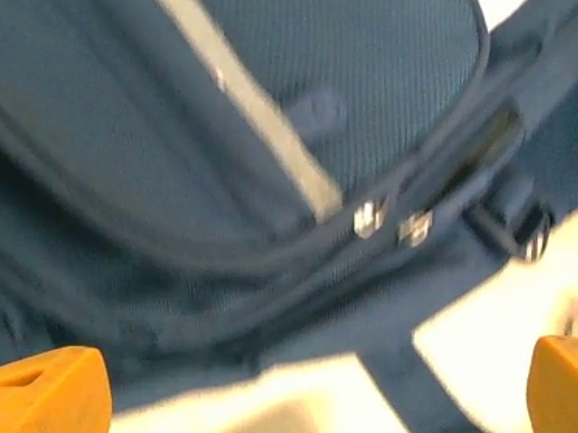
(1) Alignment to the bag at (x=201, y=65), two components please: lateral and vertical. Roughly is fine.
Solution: left: 3 cm, up: 2 cm
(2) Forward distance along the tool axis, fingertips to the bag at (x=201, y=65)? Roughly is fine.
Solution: about 8 cm
